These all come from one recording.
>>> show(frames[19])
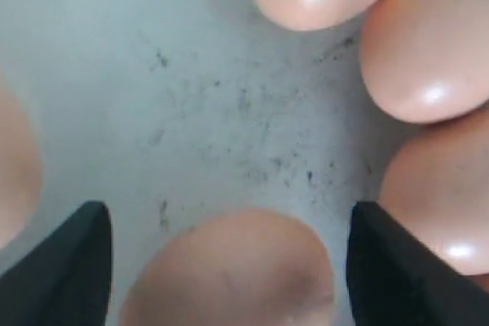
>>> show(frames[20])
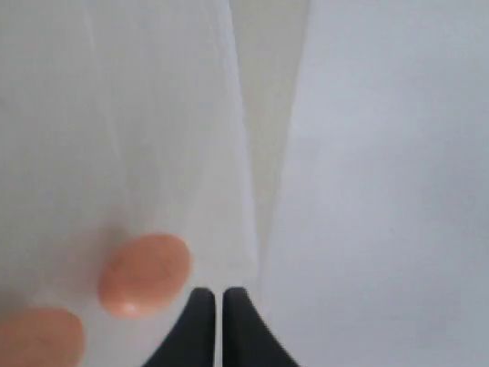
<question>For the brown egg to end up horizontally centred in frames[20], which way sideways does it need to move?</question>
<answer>Right.</answer>
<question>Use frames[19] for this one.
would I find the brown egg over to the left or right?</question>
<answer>Right.</answer>
